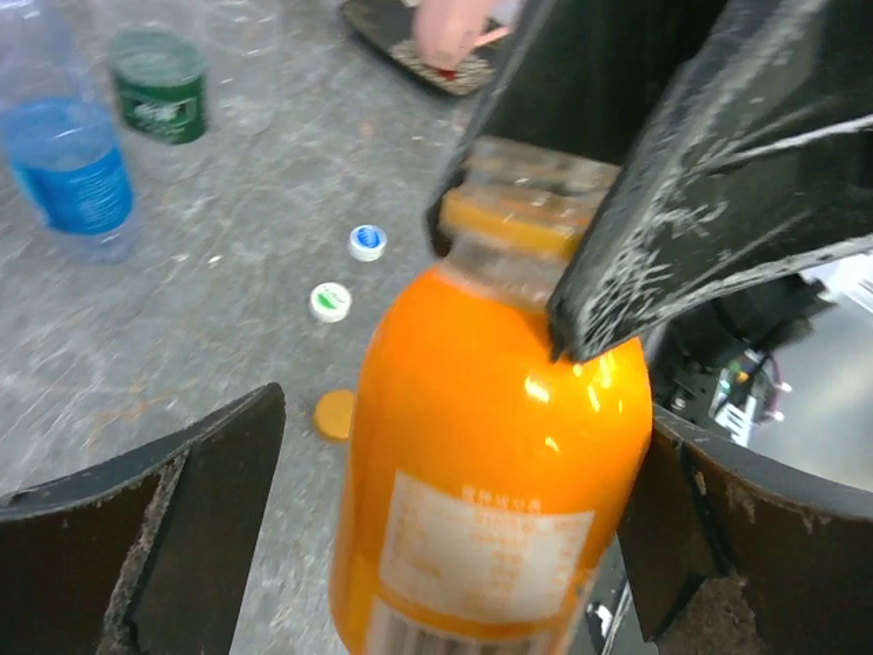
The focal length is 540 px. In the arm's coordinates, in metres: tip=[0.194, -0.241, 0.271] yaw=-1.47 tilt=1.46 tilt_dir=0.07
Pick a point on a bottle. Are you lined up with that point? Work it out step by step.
Bottle: pixel (495, 453)
Spot straight below the gripper: (438, 396)
Gap right in the picture ≈ -0.004 m
Gap up in the picture ≈ -0.035 m
Picture right, in the arm's axes = (cos(yaw), sin(yaw)) = (cos(-1.47), sin(-1.47)) = (0.101, -0.995)
Picture up, in the arm's axes = (-sin(yaw), cos(yaw)) = (0.995, 0.101)
Move = gap right · picture right + gap up · picture up = -0.004 · (0.101, -0.995) + (-0.035) · (0.995, 0.101) = (-0.035, 0.000) m
New position = tip + move = (0.194, -0.241) + (-0.035, 0.000) = (0.159, -0.241) m
Length of the move = √((-0.035)² + 0.000²) = 0.035 m
Lined up (within 0.02 m)? 0.035 ≥ 0.02, so no
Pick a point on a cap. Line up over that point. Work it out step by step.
Cap: pixel (368, 239)
Spot straight below the gripper: (438, 396)
Gap right in the picture ≈ -0.002 m
Gap up in the picture ≈ 0.265 m
Picture right, in the arm's axes = (cos(yaw), sin(yaw)) = (cos(-1.47), sin(-1.47)) = (0.101, -0.995)
Picture up, in the arm's axes = (-sin(yaw), cos(yaw)) = (0.995, 0.101)
Move = gap right · picture right + gap up · picture up = -0.002 · (0.101, -0.995) + 0.265 · (0.995, 0.101) = (0.263, 0.029) m
New position = tip + move = (0.194, -0.241) + (0.263, 0.029) = (0.457, -0.212) m
Length of the move = √(0.263² + 0.029²) = 0.265 m
Already lined up (within 0.02 m)? 0.265 ≥ 0.02, so no
